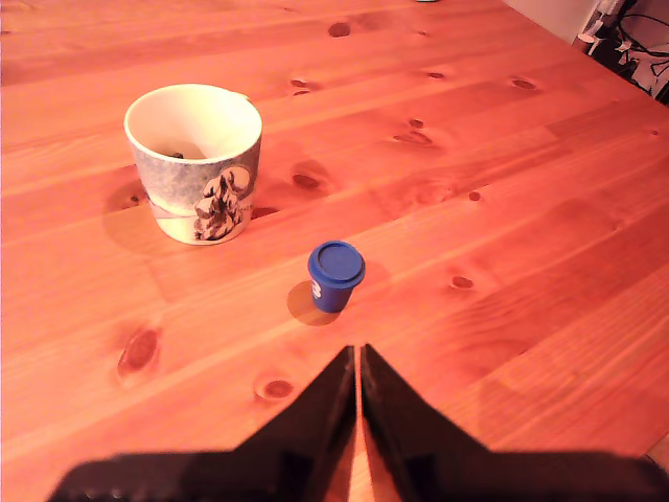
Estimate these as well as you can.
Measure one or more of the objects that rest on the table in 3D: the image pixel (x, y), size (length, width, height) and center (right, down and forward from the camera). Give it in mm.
1. small blue cup: [335, 268], [34, 31, 42], [-1, 20, 307] mm

